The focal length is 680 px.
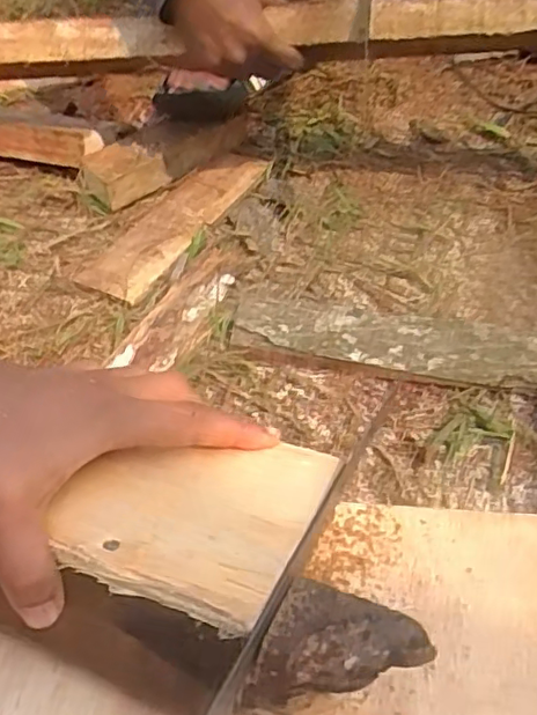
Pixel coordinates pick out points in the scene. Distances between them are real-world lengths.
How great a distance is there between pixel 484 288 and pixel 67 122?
0.466 m

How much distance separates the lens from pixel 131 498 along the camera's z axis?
0.983 ft

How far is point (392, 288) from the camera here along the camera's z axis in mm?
619

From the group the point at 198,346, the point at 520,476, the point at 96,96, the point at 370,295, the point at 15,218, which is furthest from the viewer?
the point at 96,96

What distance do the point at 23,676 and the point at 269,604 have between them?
13.3 centimetres

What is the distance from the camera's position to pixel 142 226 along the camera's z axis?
2.294 feet

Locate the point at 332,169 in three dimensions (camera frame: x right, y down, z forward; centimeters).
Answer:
(6.9, -20.3, 73.6)

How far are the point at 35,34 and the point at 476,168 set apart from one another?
460 mm

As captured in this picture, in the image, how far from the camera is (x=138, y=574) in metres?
0.258

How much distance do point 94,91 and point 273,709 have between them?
819mm

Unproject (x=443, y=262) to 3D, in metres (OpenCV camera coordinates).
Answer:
(0.161, -0.088, 0.632)

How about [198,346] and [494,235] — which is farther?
[494,235]

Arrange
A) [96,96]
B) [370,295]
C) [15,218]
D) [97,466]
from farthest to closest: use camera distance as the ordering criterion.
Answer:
[96,96], [15,218], [370,295], [97,466]

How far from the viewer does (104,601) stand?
267mm

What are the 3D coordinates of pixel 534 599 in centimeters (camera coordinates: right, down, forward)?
(11.8, 10.8, 30.8)

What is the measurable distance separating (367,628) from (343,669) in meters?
0.017

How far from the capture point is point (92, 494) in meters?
0.300

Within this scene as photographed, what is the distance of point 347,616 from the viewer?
0.830 feet

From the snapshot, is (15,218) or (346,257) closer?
(346,257)

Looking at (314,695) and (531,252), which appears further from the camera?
(531,252)

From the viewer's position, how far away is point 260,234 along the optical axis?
2.210 ft

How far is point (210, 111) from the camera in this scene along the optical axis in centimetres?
74.3

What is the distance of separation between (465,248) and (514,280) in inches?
2.20
